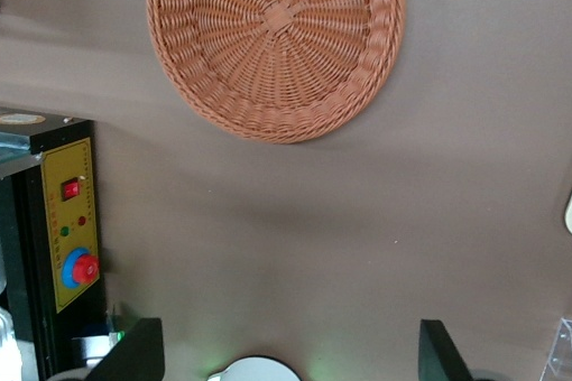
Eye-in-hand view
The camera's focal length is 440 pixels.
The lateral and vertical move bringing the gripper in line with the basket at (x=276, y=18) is 0.047 m to the left and 0.192 m up.
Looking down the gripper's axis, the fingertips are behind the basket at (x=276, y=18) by 0.399 m.
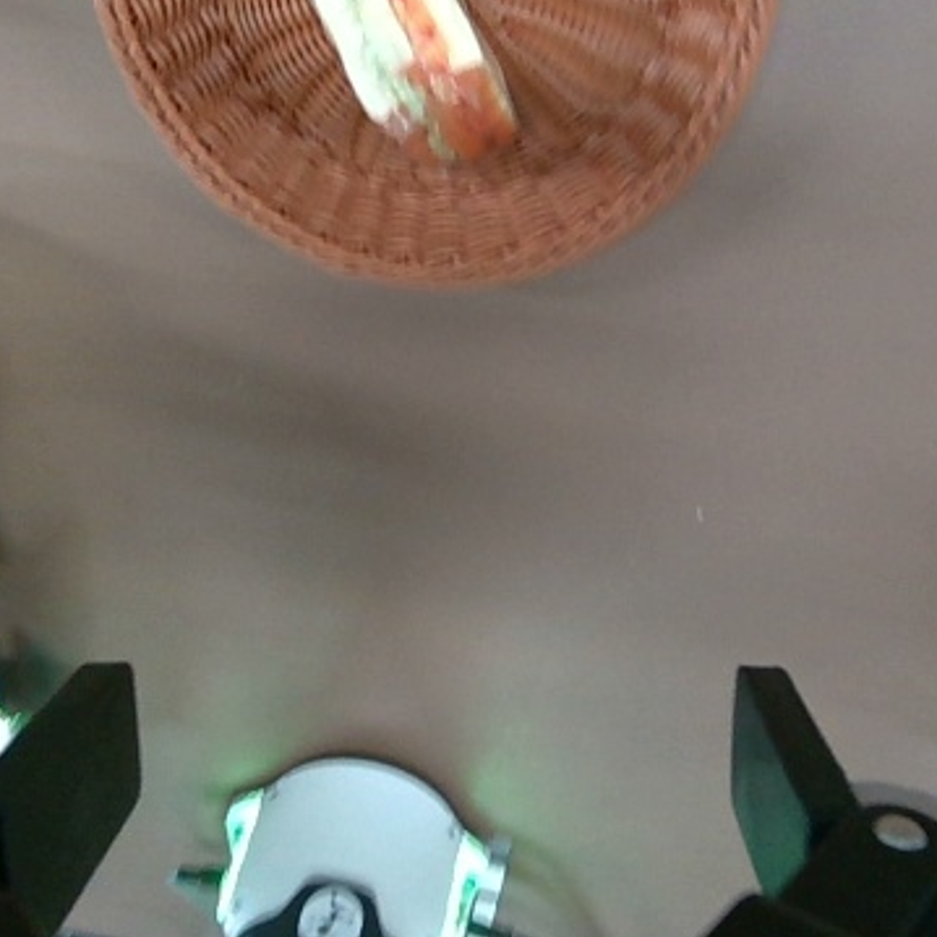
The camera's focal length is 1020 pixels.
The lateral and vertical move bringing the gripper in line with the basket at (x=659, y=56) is 0.079 m to the right and 0.138 m up.
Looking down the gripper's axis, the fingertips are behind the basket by 0.330 m.
